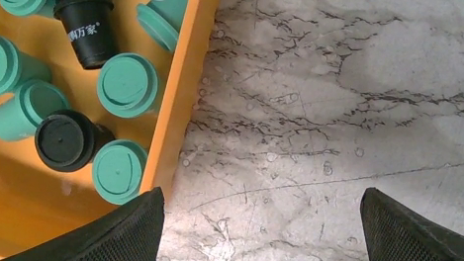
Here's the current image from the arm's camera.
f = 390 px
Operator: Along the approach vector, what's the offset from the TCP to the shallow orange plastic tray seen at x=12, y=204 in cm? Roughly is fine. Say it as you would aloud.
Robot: Six centimetres
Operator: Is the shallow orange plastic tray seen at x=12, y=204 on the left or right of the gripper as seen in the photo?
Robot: Left
